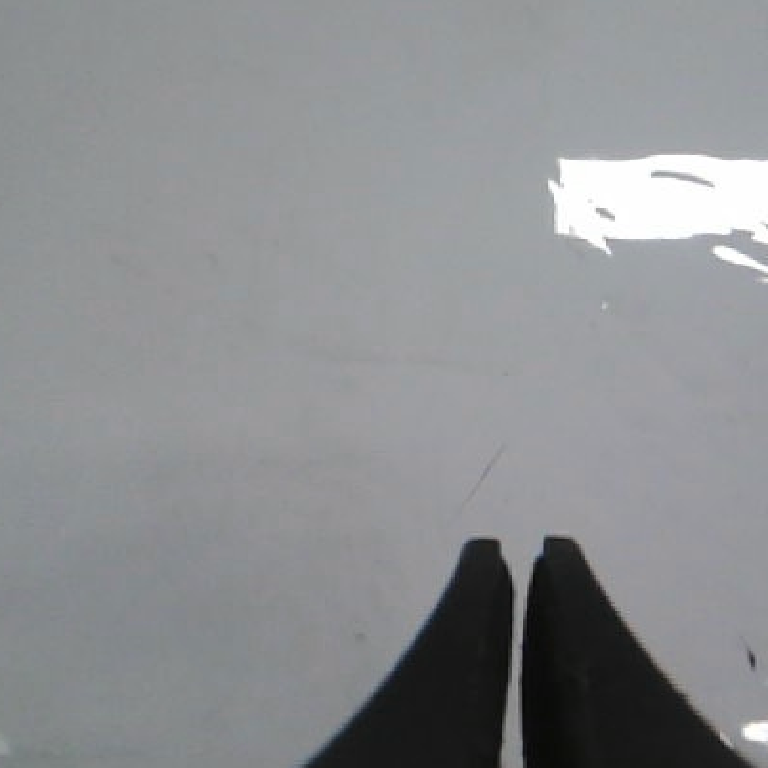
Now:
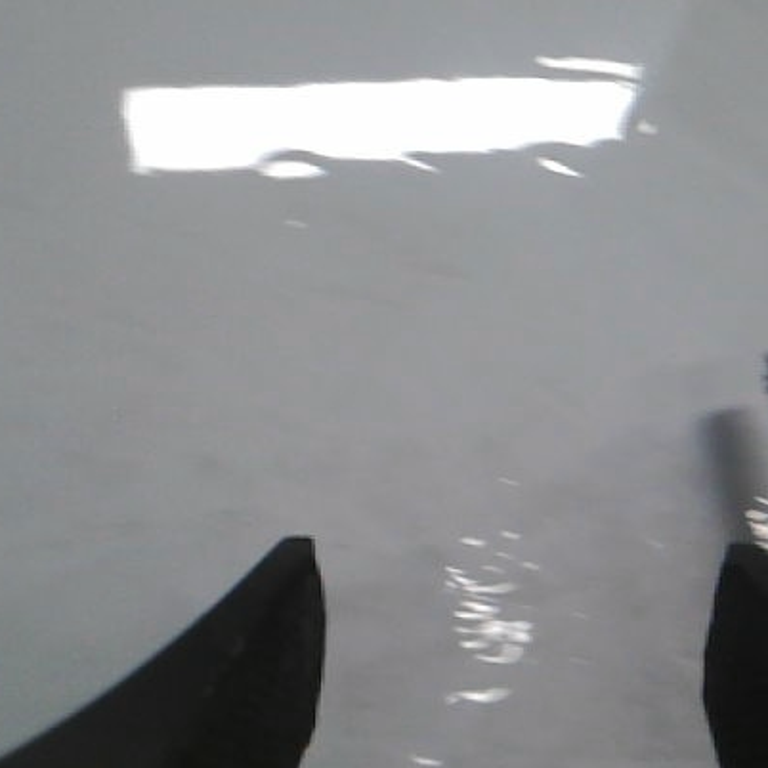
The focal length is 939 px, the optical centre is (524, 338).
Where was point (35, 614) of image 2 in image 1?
[696, 471]
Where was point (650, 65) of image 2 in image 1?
out of view
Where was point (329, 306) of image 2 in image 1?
out of view
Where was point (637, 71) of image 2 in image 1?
out of view
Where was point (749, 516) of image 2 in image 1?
out of view
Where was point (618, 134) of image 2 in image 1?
out of view
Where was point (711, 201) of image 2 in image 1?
out of view
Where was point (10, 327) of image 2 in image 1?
[694, 272]
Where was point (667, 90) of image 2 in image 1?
out of view
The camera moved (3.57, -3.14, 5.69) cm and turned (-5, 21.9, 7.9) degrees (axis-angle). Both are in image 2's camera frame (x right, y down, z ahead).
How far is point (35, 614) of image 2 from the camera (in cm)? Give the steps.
In image 1: (696, 471)
Lens distortion: small
Corrected for the turn = (696, 471) rotated by (5, -21.9, -7.9) degrees = (345, 388)
Shift in x = 345 − 35 = 310 px
Pixels from centre = 345 − 524 = -179 px
Depth = (focal length × move right − pixels from centre × move ahead) ÷ shift = (939 × 3.57 − (-179) × 5.69) ÷ 310 = (3352.23 − (-1018.51)) ÷ 310 = 4370.74 ÷ 310 = 14.1 cm
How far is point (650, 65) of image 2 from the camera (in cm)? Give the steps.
In image 1: out of view, so can't triangulate
Depth by eye ≈ 21.8 cm
